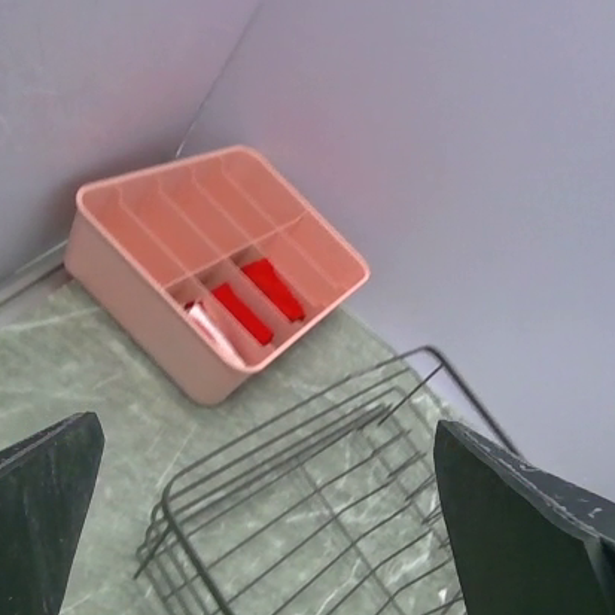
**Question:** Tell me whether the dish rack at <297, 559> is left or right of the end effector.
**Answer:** Right, judging by the image.

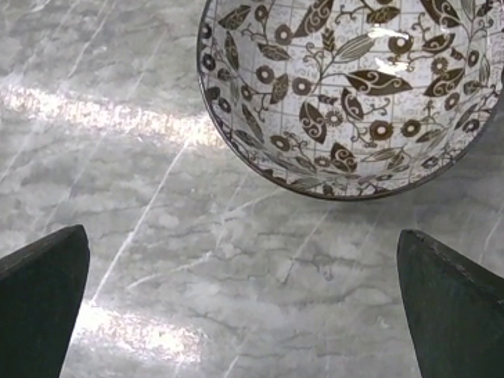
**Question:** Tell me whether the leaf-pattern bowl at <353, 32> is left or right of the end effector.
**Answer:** Right, judging by the image.

